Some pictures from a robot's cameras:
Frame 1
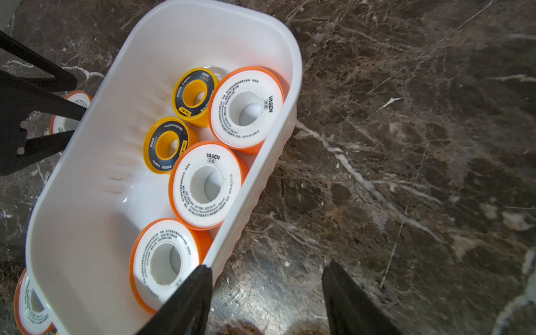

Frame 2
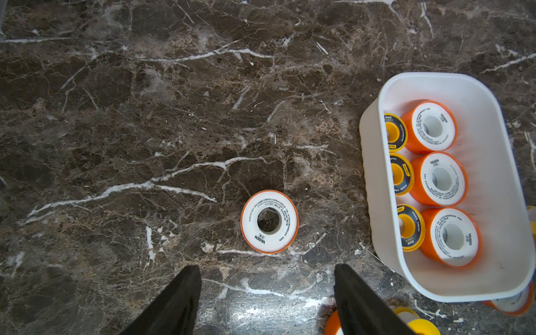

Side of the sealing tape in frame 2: right.
